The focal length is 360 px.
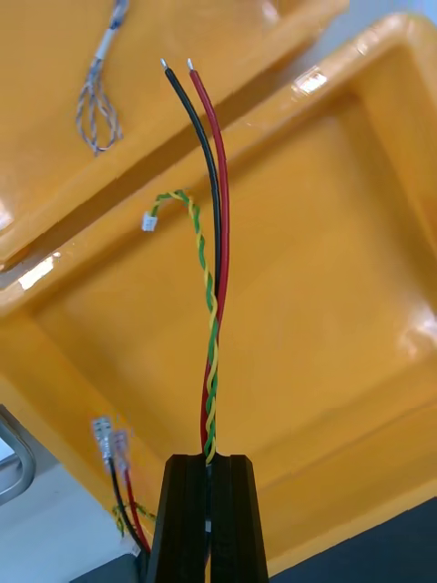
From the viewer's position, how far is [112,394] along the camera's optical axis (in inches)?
12.42

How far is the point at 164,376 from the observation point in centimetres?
31.1

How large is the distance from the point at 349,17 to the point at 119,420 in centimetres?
35.8

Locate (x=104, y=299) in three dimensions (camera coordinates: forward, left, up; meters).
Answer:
(0.291, 0.086, -0.006)

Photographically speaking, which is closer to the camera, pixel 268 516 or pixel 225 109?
pixel 225 109

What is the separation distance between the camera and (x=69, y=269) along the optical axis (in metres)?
0.227

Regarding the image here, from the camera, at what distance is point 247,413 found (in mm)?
323

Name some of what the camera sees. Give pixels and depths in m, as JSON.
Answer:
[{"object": "orange bin", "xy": [346, 274], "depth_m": 0.289}]

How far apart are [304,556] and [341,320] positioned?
18.8cm

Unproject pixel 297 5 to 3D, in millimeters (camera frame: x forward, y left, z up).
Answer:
(237, -58, 191)

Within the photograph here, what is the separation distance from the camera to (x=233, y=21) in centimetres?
23.9

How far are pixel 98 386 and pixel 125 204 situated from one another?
172mm

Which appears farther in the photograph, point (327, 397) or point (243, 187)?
point (327, 397)

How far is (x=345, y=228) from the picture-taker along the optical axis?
10.97 inches

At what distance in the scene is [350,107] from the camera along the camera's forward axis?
255mm

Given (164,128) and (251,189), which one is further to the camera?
(251,189)

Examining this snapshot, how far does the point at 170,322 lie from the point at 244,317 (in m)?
0.061

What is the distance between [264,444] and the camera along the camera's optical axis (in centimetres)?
33.3
